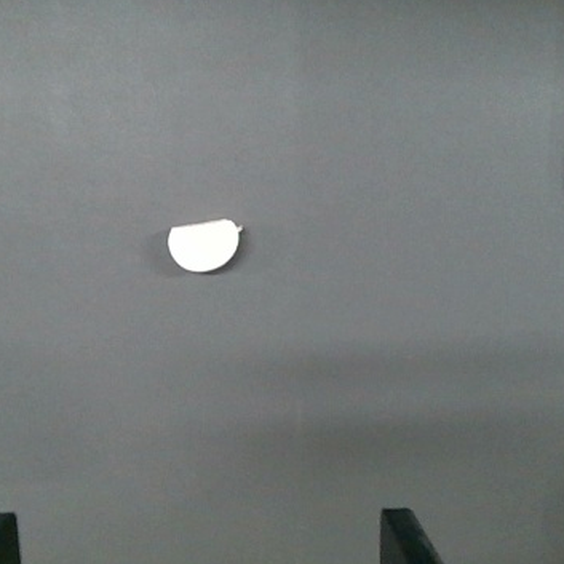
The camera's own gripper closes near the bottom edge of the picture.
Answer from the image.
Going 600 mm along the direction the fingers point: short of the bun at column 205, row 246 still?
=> No
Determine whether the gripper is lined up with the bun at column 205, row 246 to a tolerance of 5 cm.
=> No
